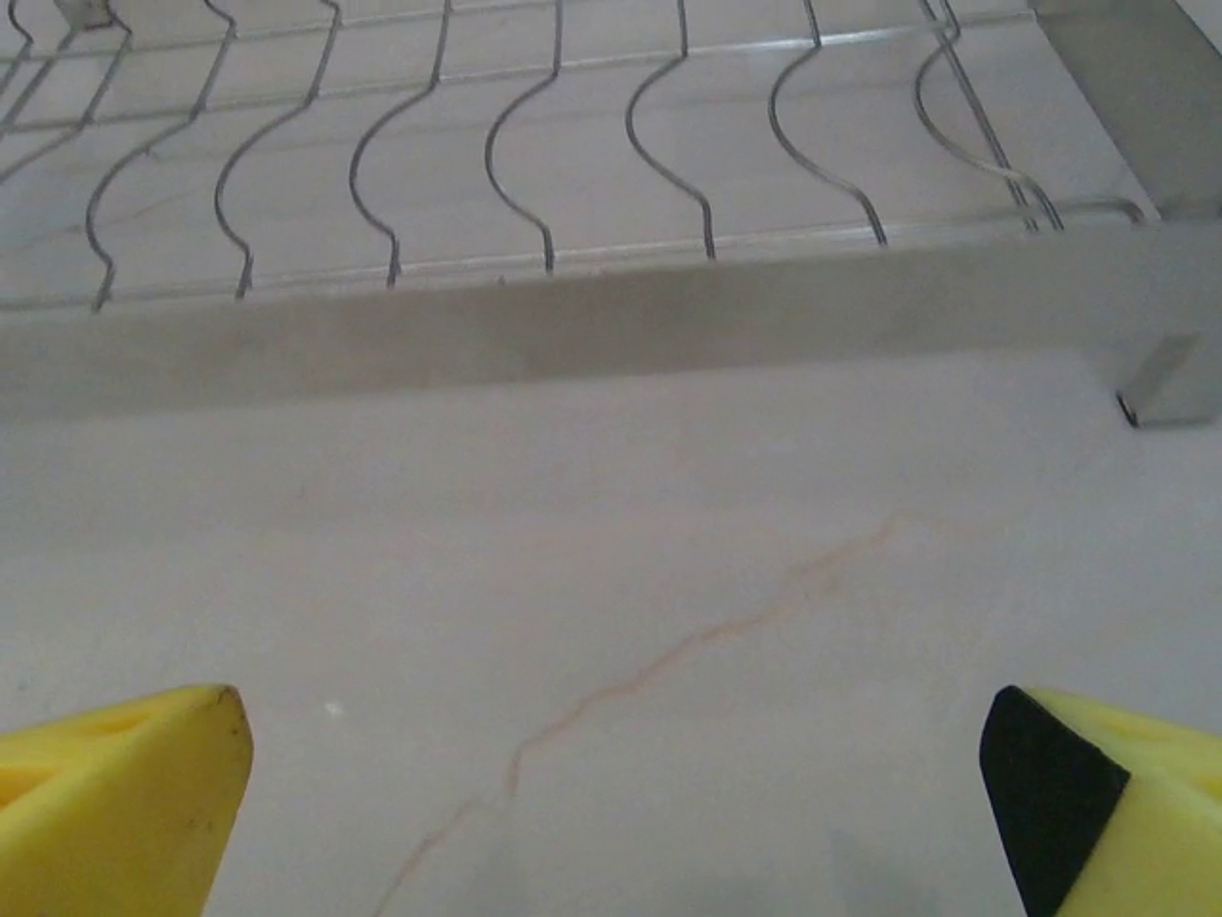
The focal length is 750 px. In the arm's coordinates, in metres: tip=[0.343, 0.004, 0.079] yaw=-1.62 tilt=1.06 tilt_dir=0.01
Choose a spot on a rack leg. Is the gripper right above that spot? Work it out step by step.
Rack leg: at (1173, 390)
Where the gripper would land: (647, 810)
Error right in the picture ≈ 0.124 m
Error up in the picture ≈ 0.085 m
Picture right, in the arm's axes = (cos(yaw), sin(yaw)) = (cos(-1.62), sin(-1.62)) = (-0.049, -0.999)
Picture up, in the arm's axes = (-sin(yaw), cos(yaw)) = (0.999, -0.049)
Move = error right × picture right + error up × picture up = 0.124 × (-0.049, -0.999) + 0.085 × (0.999, -0.049) = (0.079, -0.128) m
New position = tip + move = (0.343, 0.004) + (0.079, -0.128) = (0.422, -0.124) m
Length of the move = √(0.079² + (-0.128)²) = 0.150 m
Lined up (within 0.02 m)? 0.150 ≥ 0.02, so no
